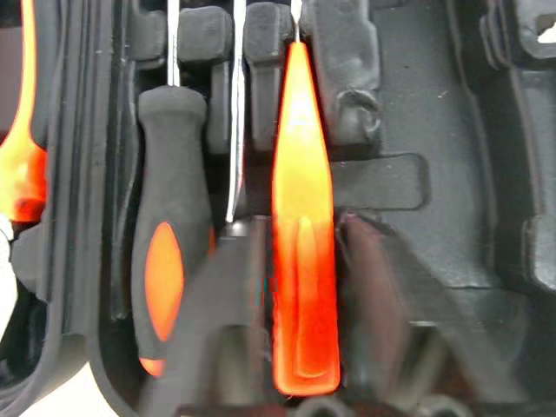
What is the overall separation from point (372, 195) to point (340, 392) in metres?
0.060

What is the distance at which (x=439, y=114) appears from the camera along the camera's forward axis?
0.114m

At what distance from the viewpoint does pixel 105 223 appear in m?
0.103

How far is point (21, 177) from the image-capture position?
11.0 centimetres

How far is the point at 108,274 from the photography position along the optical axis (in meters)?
0.102

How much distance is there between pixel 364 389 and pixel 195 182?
7.1 cm

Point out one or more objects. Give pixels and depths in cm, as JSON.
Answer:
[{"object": "orange screwdriver", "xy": [301, 225], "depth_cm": 9.3}]

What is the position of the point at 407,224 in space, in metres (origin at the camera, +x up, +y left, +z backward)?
(-0.004, -0.043, -0.112)

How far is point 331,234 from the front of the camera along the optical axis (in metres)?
0.094

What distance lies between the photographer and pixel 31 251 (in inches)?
4.30

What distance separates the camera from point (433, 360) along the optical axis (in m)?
0.060

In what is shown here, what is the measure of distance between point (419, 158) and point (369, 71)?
33 mm

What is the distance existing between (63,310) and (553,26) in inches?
6.44

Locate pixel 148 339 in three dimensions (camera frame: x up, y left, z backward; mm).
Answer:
(-36, 36, -96)

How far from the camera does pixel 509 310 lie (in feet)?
0.337
